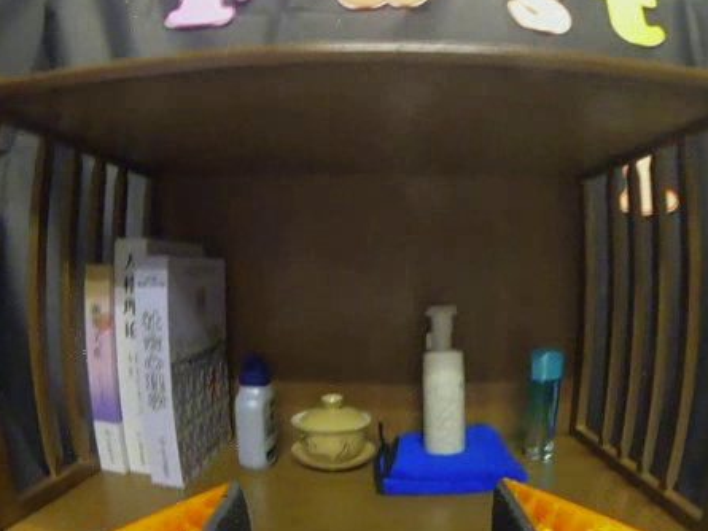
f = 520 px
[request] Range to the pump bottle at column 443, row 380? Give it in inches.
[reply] 20.6 in
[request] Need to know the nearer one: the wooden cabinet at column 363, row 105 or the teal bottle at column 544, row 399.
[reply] the wooden cabinet
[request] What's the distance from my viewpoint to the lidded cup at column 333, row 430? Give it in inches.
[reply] 19.1 in
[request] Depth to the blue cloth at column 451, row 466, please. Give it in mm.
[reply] 459 mm
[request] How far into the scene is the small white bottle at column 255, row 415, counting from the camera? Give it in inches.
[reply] 19.3 in
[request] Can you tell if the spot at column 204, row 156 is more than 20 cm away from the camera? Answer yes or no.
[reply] yes
